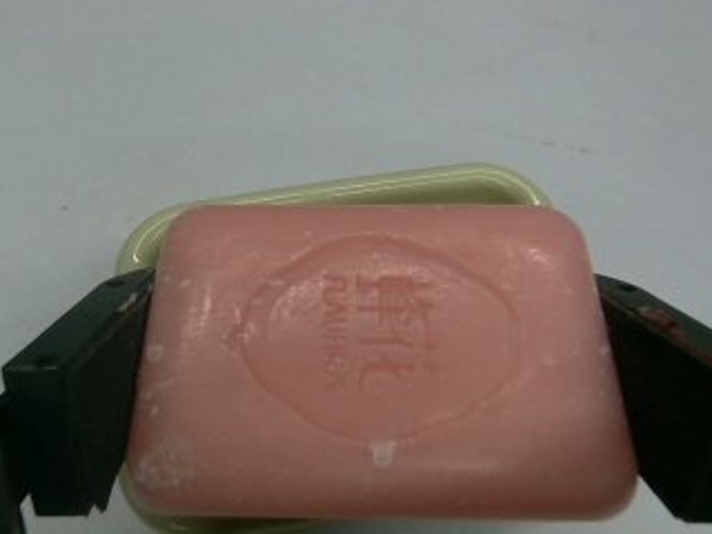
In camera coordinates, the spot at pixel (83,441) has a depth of 6.2 centimeters.
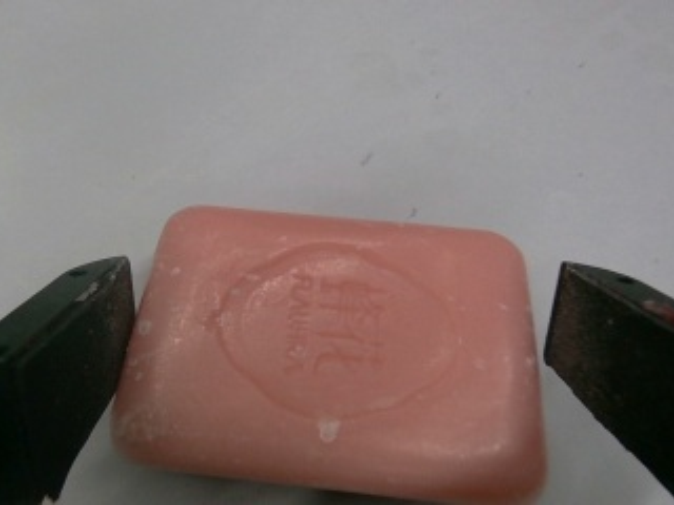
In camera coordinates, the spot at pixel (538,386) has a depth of 7.9 centimeters.
